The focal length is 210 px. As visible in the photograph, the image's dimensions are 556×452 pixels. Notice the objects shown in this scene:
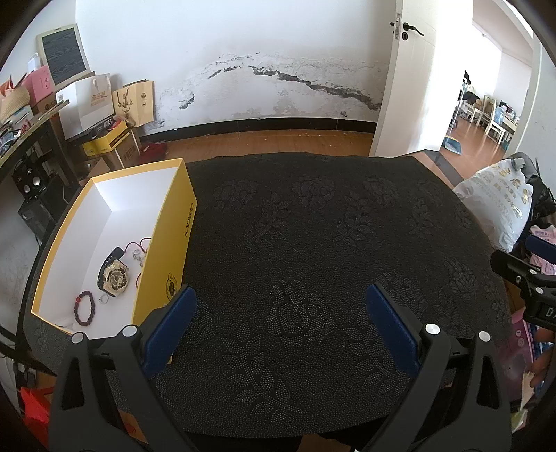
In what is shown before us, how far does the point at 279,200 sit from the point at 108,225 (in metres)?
0.391

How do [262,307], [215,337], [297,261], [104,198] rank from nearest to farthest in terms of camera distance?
[215,337] → [262,307] → [297,261] → [104,198]

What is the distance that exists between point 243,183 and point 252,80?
1.252m

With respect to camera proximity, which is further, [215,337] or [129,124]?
[129,124]

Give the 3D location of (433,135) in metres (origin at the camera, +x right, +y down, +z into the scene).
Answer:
(1.355, -0.786, 1.386)

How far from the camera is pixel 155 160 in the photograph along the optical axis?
132.0cm

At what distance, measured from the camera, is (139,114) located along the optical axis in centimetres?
114.5

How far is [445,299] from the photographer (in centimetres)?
26.9

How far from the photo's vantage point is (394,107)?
99.0 centimetres

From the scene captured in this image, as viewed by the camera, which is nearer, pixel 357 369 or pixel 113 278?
pixel 357 369

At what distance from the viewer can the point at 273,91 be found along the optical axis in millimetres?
1348

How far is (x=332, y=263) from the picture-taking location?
12.84 inches

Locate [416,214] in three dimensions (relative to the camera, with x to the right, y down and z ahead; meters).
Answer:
(0.301, -0.023, 0.397)

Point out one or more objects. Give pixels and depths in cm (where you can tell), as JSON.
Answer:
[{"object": "small ring", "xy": [104, 299]}, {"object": "yellow box", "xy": [166, 243], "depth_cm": 25.5}, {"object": "gold watch", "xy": [115, 273], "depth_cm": 26.2}, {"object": "black patterned table", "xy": [313, 243], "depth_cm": 35.1}, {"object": "thin red cord", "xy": [139, 244]}, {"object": "dark red bead bracelet", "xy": [84, 308]}]

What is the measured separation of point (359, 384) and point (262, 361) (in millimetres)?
133

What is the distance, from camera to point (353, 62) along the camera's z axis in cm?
116.3

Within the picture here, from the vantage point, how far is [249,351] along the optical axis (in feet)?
0.786

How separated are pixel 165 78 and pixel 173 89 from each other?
120 millimetres
